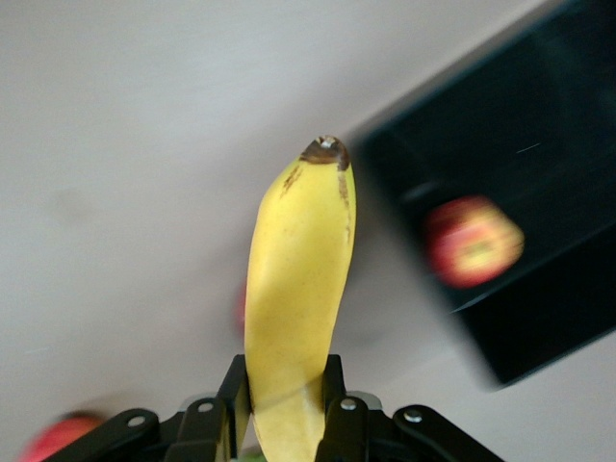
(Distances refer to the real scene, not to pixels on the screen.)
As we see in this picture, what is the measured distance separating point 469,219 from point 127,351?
1.165 ft

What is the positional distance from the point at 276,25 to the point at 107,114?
15.6cm

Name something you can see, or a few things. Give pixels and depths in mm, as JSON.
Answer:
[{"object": "banana", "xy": [298, 279], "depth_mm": 115}]

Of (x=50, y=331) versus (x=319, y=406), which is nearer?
(x=319, y=406)

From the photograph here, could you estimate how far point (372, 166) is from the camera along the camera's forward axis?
334 millimetres

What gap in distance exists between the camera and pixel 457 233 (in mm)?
304

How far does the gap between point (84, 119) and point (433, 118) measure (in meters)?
0.294

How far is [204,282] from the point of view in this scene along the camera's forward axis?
0.362 m

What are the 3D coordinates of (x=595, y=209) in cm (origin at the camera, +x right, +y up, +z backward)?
(27.6, 2.5, -35.9)

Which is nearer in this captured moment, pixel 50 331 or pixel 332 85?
pixel 332 85

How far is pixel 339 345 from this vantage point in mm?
398

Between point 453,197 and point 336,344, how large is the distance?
191 mm

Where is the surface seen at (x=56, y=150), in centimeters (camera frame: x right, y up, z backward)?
(-21.6, 7.2, -31.3)

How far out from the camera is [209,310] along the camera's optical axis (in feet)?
1.224

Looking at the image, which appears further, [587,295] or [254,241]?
[587,295]

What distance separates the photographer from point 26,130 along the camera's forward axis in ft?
1.004

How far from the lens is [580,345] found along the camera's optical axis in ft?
1.014

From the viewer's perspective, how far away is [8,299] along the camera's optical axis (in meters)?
0.357
